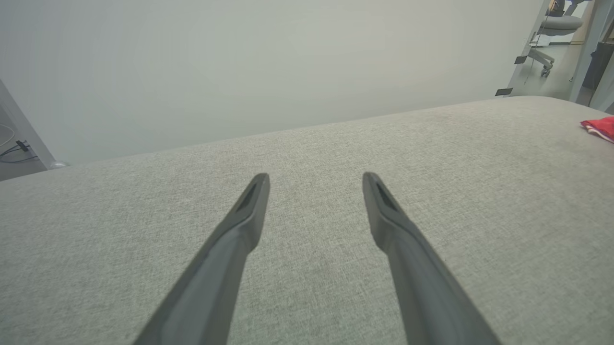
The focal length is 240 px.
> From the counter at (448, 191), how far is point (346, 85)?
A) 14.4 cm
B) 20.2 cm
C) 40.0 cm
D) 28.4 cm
C)
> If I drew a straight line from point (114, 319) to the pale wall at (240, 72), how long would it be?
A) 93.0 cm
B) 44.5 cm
B)
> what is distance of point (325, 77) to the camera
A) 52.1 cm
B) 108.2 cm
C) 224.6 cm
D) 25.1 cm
A)
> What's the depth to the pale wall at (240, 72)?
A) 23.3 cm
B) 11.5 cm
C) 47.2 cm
C)
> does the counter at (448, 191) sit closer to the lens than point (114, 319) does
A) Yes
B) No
B)
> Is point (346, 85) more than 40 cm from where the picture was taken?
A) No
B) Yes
B)
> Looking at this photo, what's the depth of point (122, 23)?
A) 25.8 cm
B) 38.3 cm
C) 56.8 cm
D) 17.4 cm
B)
